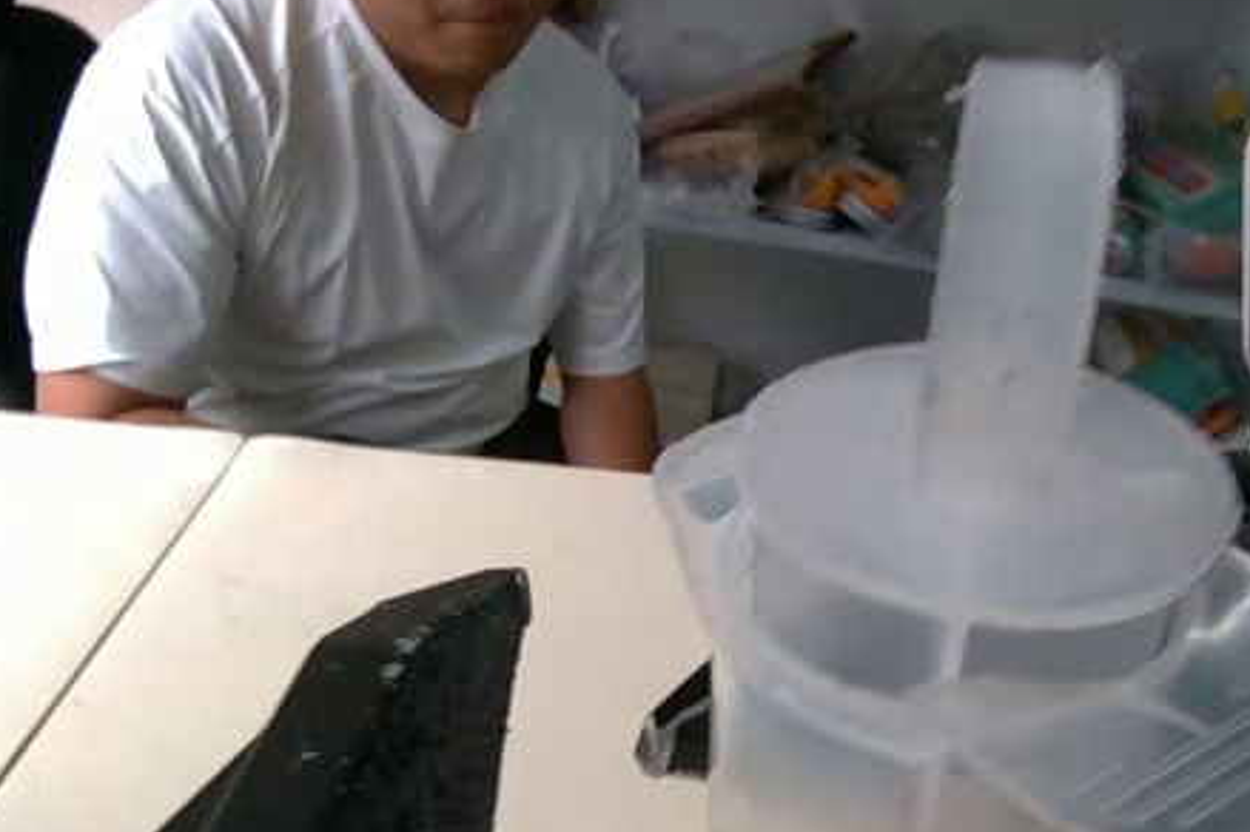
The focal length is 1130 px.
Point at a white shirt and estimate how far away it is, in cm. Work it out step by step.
Position in the image: (385, 209)
Edges: (69, 120), (642, 291)
Size in the image = sqrt((642 - 69)^2 + (291 - 120)^2) = 598 px
Actual size: about 48.3 cm
Distance from the camera = focal length * actual size / size in the image = 1130 * 48.3 / 598 = 91.3 cm
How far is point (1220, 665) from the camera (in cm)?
8.3
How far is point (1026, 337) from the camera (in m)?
0.080
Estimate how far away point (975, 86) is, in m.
0.074
